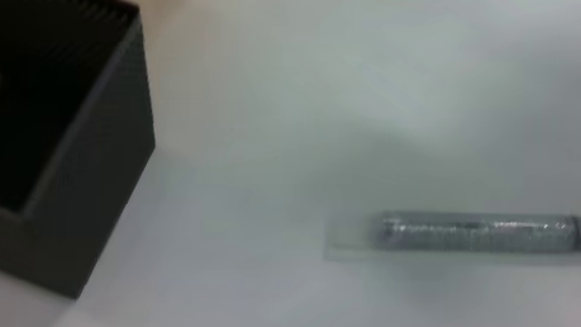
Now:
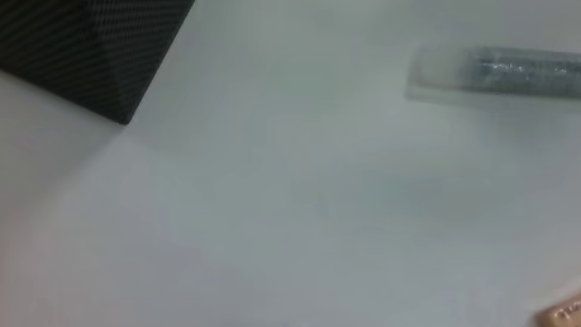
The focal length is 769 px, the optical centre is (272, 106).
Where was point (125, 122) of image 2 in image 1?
[76, 297]
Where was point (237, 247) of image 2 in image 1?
out of view
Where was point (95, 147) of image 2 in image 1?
[50, 323]
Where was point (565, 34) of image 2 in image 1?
[457, 195]
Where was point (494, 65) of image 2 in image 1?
[396, 228]
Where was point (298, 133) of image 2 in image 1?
[230, 298]
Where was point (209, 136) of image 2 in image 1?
[151, 305]
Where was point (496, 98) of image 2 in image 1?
[402, 255]
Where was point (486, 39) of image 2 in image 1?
[391, 203]
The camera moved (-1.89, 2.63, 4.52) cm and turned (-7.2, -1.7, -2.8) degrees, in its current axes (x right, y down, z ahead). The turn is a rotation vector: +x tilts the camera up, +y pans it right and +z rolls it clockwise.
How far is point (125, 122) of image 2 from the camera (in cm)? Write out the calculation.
Same point in image 1: (76, 297)
Lens distortion: small
Without the rotation = (76, 297) rotated by (7.2, 1.7, 2.8) degrees = (98, 187)
Disparity in y = 187 - 122 = 65 px
Pixels from centre = 187 - 106 = 81 px
Depth = (focal length * move down - pixels from centre * move ahead) / disparity = (769 * 2.63 - 81 * 4.52) / 65 = (2022.47 - 366.12) / 65 = 1656.35 / 65 = 25.5 cm
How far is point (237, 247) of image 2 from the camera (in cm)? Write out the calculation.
Same point in image 1: out of view, so can't triangulate
Depth ≈ 24.7 cm
